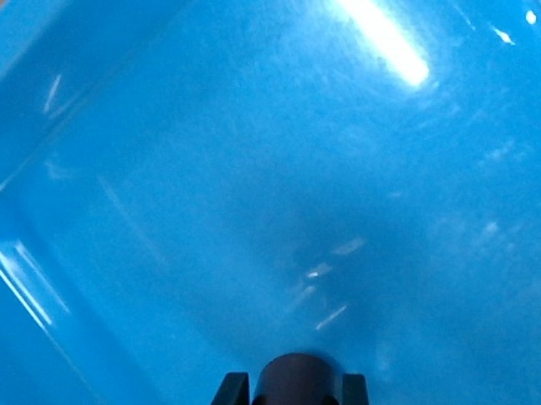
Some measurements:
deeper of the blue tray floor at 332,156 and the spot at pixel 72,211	the spot at pixel 72,211
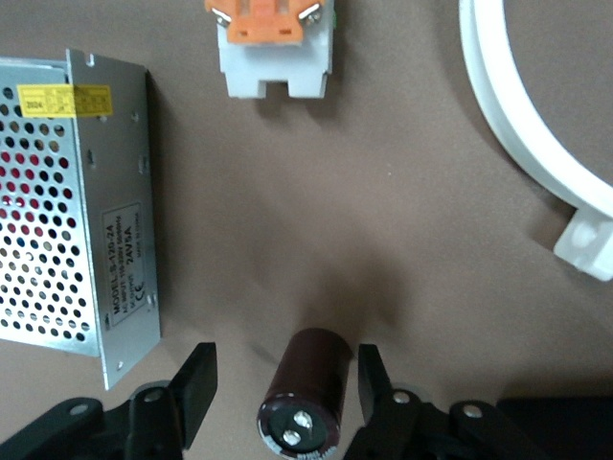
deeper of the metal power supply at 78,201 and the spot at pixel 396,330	the spot at pixel 396,330
